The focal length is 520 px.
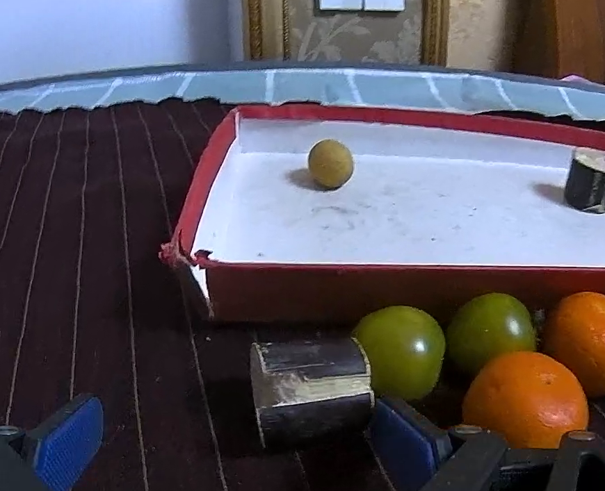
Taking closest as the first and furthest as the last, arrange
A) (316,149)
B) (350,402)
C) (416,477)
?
(416,477) → (350,402) → (316,149)

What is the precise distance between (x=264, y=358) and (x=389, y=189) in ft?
0.628

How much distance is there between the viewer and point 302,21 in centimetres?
85.9

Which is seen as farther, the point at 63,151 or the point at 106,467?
the point at 63,151

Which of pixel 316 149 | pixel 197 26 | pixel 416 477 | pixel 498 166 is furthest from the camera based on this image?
pixel 197 26

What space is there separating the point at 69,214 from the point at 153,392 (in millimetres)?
159

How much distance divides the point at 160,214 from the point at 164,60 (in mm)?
709

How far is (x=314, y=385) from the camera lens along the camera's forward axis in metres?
0.148

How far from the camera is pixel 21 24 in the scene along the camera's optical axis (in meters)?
0.771

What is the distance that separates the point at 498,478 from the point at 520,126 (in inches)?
13.02

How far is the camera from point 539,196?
324 mm

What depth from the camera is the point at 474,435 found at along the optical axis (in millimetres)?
96

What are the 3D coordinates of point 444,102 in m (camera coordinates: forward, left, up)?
(0.521, -0.151, 0.150)

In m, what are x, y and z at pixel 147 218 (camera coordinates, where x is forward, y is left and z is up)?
(0.288, 0.088, 0.016)

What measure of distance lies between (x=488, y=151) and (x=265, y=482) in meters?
0.299

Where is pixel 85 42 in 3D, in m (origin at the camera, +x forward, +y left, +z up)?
(0.832, 0.381, 0.374)

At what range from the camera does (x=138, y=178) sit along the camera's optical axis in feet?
1.092

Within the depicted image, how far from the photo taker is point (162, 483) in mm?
146

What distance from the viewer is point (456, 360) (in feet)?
0.603

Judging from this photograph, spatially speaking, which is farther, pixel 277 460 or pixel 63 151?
pixel 63 151

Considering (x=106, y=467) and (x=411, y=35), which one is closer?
(x=106, y=467)

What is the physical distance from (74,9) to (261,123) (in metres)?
0.673

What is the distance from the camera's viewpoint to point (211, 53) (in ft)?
3.019
